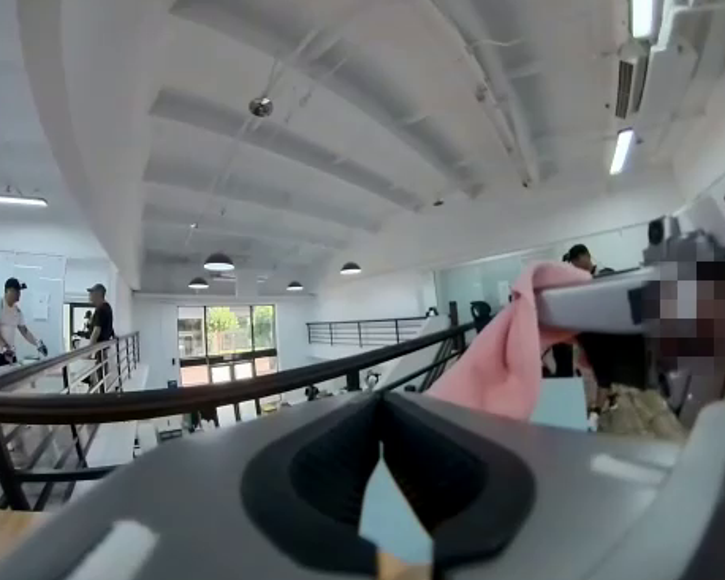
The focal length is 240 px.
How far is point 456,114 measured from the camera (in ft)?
9.003

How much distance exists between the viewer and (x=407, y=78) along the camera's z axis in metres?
2.170

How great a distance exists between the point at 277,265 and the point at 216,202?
349.2cm

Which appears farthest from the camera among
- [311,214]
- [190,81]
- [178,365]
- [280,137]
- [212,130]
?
[178,365]

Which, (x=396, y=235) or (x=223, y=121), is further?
(x=396, y=235)

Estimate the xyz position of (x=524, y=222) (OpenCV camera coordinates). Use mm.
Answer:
(3491, -1418, 4380)

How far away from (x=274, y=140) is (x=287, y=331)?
19.482 feet

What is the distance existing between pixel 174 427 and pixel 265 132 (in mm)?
8406

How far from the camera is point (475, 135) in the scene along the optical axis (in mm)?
3154

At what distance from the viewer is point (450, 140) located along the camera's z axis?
334.2 centimetres

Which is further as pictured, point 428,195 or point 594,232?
point 428,195

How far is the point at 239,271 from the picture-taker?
6680 millimetres

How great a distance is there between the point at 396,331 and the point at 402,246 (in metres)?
2.350

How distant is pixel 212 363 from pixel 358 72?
809.3 cm

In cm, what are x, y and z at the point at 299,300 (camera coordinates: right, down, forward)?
(-210.1, 35.8, 793.1)

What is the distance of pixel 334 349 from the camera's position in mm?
7622

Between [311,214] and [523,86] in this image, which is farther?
[311,214]

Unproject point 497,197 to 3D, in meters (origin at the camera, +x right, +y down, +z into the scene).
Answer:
(3.078, -2.090, 4.717)

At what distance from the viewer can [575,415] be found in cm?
66.7

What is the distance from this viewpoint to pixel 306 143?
11.208 feet

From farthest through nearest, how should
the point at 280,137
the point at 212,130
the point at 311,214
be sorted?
the point at 311,214, the point at 280,137, the point at 212,130

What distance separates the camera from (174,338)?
6225 mm

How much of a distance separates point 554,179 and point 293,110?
16.712ft
